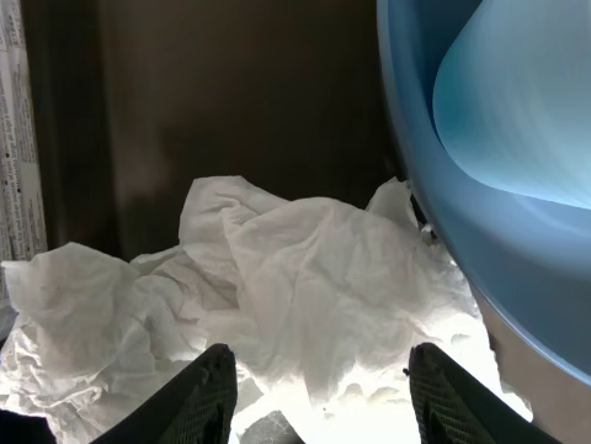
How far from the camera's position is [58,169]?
0.121 meters

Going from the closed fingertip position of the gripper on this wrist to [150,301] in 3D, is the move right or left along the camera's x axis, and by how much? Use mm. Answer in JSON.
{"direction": "left", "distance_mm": 42}

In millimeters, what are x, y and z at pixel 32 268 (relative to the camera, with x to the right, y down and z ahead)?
(-61, 11, 96)

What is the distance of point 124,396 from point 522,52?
0.371ft

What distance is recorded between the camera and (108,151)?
129 mm

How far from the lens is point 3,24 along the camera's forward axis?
0.105 meters

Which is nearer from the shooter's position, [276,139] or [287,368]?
[287,368]

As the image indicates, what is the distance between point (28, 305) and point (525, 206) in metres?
0.151

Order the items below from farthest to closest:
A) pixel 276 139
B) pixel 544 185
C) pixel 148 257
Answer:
pixel 276 139, pixel 148 257, pixel 544 185

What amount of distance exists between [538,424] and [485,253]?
0.264ft

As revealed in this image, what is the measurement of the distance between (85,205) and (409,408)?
0.111m

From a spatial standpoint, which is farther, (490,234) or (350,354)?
(490,234)

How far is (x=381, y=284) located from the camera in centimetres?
10.3

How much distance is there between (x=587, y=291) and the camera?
13.3cm

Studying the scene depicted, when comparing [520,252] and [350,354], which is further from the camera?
[520,252]

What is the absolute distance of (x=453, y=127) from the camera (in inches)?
4.43

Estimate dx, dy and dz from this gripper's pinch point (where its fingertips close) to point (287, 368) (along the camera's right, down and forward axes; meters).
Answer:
(-0.007, 0.004, 0.008)

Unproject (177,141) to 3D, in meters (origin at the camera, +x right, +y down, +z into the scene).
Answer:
(-0.038, -0.026, 0.132)

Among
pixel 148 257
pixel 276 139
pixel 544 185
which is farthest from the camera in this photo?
pixel 276 139

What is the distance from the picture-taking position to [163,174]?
0.132 m

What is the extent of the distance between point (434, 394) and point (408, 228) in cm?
4.7

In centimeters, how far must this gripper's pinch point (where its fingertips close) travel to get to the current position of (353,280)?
2.3

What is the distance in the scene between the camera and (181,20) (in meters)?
0.130

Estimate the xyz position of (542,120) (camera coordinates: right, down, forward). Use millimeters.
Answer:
(44, -18, 68)

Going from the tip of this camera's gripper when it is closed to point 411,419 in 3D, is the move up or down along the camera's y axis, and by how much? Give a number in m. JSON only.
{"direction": "down", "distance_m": 0.020}

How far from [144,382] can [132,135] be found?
0.075 m

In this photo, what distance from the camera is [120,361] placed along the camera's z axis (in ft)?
0.328
